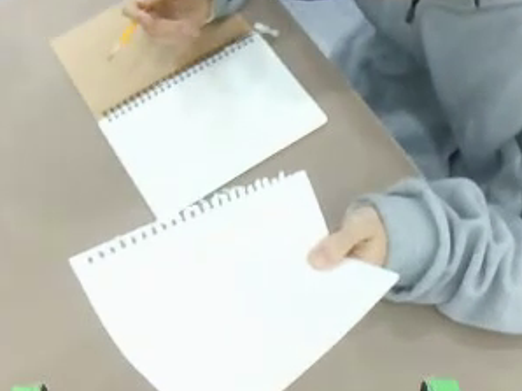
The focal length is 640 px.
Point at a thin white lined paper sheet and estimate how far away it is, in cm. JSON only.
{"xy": [230, 111], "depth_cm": 67.5}
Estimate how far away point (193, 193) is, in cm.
64.7
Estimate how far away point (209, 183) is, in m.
0.65
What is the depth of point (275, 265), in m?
0.46
